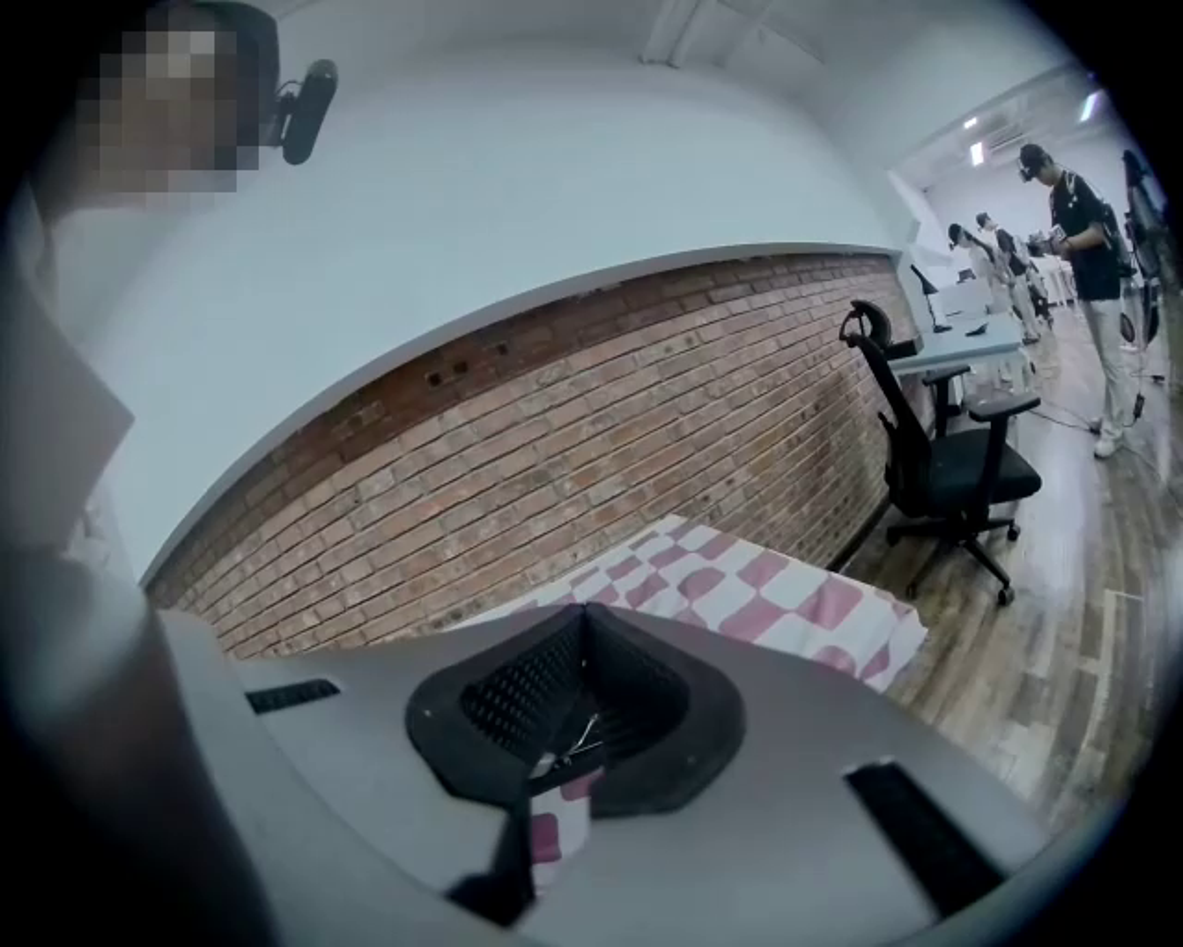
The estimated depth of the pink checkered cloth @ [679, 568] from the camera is 0.53m.
